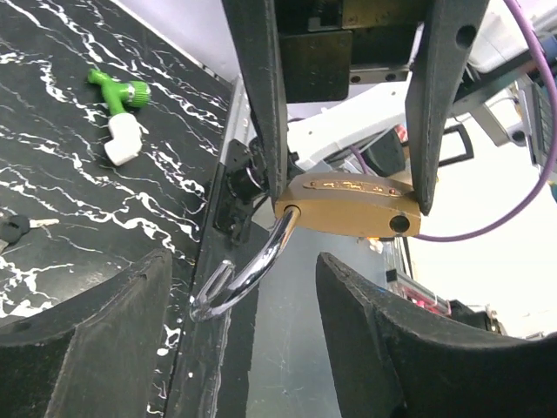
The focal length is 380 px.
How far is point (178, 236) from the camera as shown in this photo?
540mm

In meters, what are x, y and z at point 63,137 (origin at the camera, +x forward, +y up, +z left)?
(0.468, 0.094, 0.281)

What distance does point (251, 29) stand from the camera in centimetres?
16.7

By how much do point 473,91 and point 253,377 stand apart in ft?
1.83

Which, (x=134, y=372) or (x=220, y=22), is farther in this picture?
(x=220, y=22)

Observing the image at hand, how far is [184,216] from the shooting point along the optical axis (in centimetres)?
56.3

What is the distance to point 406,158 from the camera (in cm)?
167.3

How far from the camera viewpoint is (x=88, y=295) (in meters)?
0.09

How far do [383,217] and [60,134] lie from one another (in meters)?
0.45

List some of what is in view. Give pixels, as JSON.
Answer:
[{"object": "shackle", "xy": [261, 256]}]

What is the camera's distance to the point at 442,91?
0.567 feet

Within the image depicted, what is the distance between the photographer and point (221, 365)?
1.655 ft

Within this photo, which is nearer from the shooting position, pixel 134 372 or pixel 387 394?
pixel 387 394

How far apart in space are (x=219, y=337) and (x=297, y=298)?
18.7 centimetres

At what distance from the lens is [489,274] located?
7.590 feet

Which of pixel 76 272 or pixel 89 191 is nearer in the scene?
pixel 76 272

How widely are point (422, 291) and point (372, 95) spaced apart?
61.7 centimetres

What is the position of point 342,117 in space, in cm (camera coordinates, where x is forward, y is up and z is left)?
(54.3, 13.0, -8.9)
